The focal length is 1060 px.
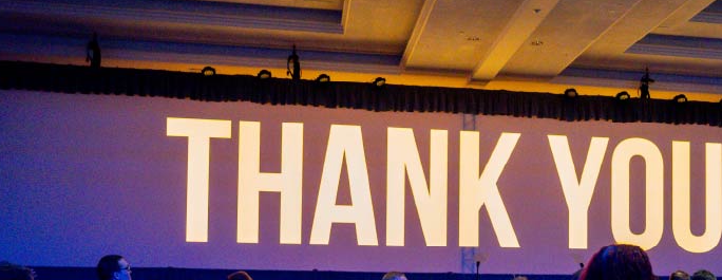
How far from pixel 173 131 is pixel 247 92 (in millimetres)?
991

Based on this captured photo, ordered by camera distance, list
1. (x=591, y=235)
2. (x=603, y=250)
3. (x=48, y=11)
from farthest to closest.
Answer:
(x=591, y=235) > (x=48, y=11) > (x=603, y=250)

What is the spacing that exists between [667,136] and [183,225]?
6282 millimetres

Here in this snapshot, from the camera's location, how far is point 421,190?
1315 cm

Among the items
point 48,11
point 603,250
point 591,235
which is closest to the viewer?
point 603,250

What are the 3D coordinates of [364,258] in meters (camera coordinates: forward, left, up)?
(12.95, -0.05, -1.44)

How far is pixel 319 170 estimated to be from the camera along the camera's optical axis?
1304 centimetres

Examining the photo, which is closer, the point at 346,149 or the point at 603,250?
the point at 603,250

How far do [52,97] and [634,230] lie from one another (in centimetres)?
737

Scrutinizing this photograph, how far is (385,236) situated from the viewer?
1304 centimetres

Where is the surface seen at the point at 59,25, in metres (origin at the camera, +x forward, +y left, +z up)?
(12.17, 3.38, 1.28)

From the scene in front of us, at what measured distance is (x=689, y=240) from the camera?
13.5 meters

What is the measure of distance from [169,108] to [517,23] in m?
4.62

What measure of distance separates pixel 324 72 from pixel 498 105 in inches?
87.3

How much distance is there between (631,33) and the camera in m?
11.3

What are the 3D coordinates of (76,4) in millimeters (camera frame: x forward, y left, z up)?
(11413, 2990, 1421)

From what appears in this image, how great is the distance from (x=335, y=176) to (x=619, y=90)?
3985 millimetres

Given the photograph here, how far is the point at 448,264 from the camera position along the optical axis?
13.1 meters

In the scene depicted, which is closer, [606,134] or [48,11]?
[48,11]

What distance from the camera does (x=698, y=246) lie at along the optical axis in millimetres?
13486

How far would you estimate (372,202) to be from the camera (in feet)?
42.9

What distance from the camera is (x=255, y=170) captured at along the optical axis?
12.9 meters

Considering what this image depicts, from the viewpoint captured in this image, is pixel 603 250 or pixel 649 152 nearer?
pixel 603 250
